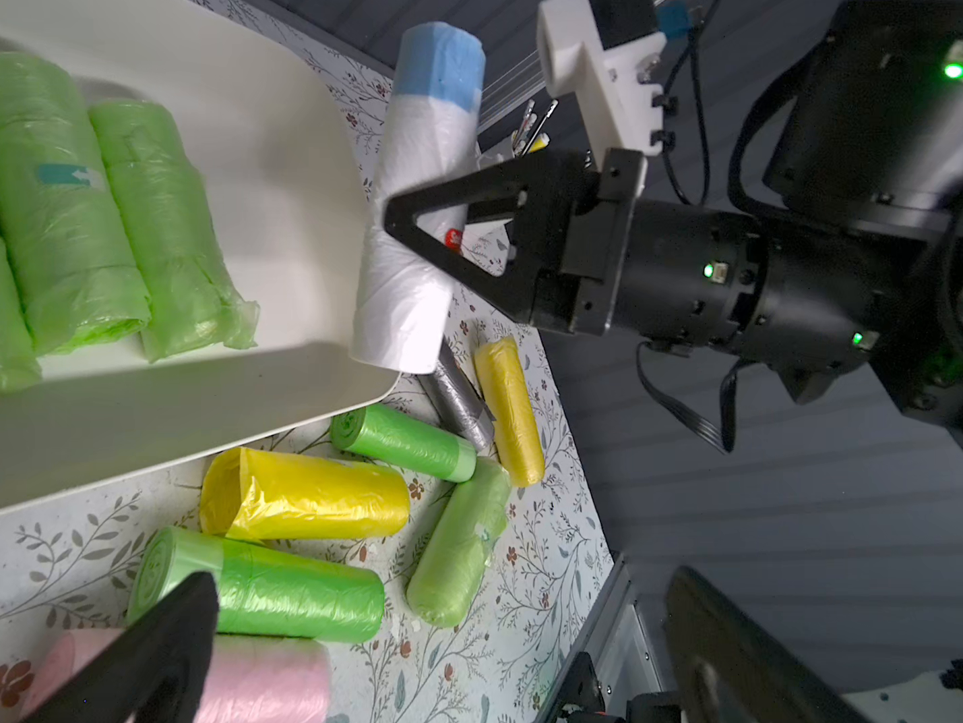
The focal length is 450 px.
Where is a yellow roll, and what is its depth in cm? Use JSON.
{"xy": [269, 494], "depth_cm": 25.7}
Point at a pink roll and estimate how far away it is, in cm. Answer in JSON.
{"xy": [265, 699], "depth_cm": 22.6}
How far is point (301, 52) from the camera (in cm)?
46.6
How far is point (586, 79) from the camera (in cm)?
19.4
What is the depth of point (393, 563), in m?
0.372
